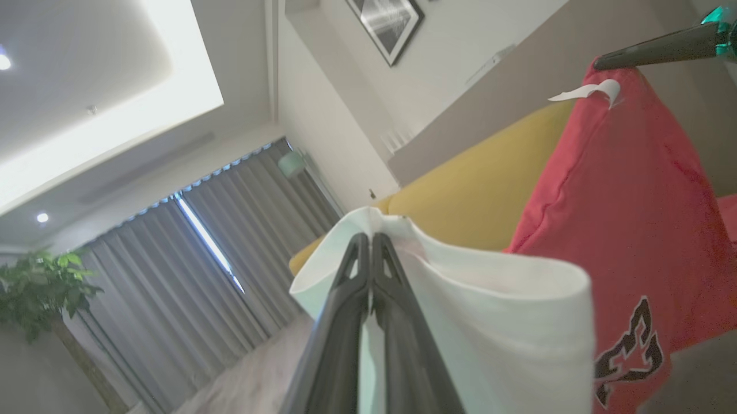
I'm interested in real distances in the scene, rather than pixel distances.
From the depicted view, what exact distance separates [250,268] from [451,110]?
2.987 m

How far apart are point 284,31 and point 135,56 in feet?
3.435

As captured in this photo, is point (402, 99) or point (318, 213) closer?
point (402, 99)

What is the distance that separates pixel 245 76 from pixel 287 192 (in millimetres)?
1423

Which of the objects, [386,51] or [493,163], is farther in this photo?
[386,51]

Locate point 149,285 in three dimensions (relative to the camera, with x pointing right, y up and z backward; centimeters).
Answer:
(-243.5, -74.4, -305.4)

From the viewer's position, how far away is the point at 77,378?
7.325 feet

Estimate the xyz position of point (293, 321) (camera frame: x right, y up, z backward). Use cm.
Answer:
(-87.2, -120.4, -326.8)

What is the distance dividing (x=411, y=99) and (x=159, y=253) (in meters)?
3.177

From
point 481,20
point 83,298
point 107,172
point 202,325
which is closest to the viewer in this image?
point 481,20

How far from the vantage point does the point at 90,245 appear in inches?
115.56

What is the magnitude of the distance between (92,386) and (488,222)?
11.213 ft

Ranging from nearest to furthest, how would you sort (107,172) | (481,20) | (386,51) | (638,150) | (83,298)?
(638,150) < (481,20) < (386,51) < (83,298) < (107,172)

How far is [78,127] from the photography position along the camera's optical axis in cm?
205.9

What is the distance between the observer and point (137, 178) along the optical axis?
305.4 centimetres

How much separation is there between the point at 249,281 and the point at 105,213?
1721 millimetres

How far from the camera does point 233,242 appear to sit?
3360mm

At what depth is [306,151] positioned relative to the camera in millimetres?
3309

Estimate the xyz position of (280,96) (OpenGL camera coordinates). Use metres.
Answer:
(-0.929, 1.302, -2.951)

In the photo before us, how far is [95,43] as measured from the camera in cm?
162.7

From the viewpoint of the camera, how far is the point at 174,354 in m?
3.027

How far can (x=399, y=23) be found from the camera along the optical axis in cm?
150.1

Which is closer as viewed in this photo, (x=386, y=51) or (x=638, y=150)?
(x=638, y=150)
